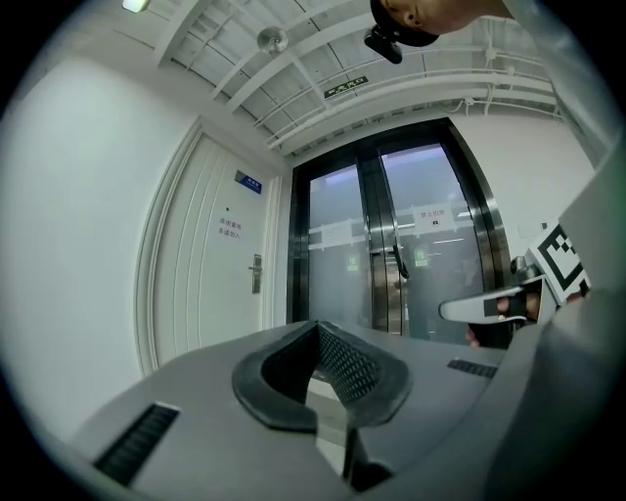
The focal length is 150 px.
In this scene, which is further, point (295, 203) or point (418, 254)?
point (295, 203)

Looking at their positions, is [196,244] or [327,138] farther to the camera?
[327,138]

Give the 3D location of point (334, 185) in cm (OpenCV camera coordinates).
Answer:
(22.8, -70.9, 154.2)

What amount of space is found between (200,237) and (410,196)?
1.65 m

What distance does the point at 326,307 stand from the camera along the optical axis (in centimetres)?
133.3

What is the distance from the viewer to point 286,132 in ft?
4.53

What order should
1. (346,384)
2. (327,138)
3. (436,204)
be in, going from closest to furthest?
(346,384), (436,204), (327,138)

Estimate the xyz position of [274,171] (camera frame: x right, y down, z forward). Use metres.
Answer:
(-0.418, -0.838, 1.451)

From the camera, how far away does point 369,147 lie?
4.346ft

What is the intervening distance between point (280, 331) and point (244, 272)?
3.788 ft

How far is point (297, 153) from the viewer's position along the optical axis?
5.824 ft

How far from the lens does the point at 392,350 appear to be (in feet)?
0.20

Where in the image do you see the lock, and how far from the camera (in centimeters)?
[256,273], 120.5 centimeters

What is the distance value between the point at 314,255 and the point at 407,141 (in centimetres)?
155.5

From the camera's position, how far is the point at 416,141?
1111 millimetres

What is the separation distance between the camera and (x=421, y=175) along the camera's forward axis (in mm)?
1065

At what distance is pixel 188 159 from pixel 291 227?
1.13 metres

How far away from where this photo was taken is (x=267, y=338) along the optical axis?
8.1 cm
